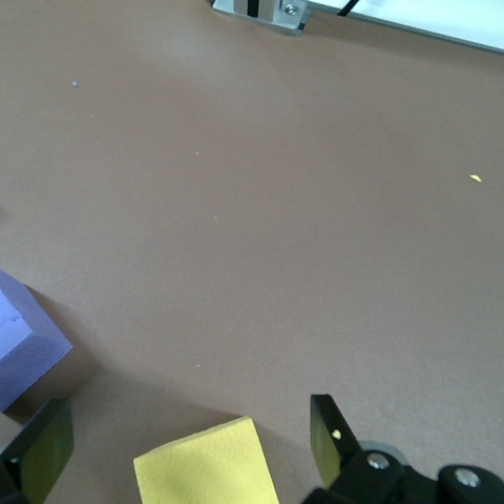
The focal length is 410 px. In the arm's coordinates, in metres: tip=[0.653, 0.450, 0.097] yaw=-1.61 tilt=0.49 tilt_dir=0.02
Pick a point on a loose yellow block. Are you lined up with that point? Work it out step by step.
Loose yellow block: at (207, 471)
Going straight down, the gripper lands at: (206, 405)
Gap right in the image ≈ 0.004 m
Gap up in the image ≈ -0.030 m
Image right, in the arm's axes = (cos(yaw), sin(yaw)) = (cos(-1.61), sin(-1.61)) = (-0.039, -0.999)
Image up, in the arm's axes = (-sin(yaw), cos(yaw)) = (0.999, -0.039)
Move = gap right · image right + gap up · image up = 0.004 · (-0.039, -0.999) + (-0.030) · (0.999, -0.039) = (-0.030, -0.003) m
Target = tip + move = (0.653, 0.450) + (-0.030, -0.003) = (0.623, 0.447) m
Distance to move = √((-0.030)² + (-0.003)²) = 0.030 m
Lined up (within 0.02 m)? 0.030 ≥ 0.02, so no
